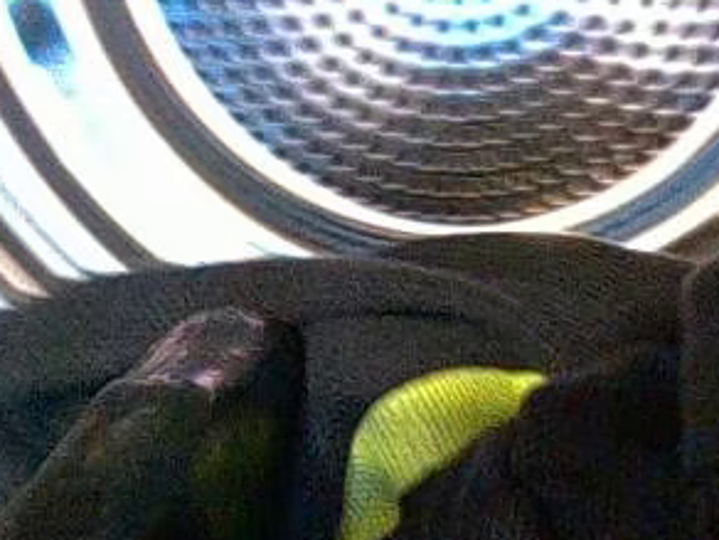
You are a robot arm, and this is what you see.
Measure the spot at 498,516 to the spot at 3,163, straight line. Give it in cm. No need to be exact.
44 cm
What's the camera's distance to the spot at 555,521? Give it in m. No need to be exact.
0.07 m
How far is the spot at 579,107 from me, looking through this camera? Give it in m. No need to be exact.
0.46 m
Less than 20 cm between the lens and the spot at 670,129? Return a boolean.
false
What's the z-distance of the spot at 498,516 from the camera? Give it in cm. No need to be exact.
7 cm
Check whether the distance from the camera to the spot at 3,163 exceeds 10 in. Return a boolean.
true
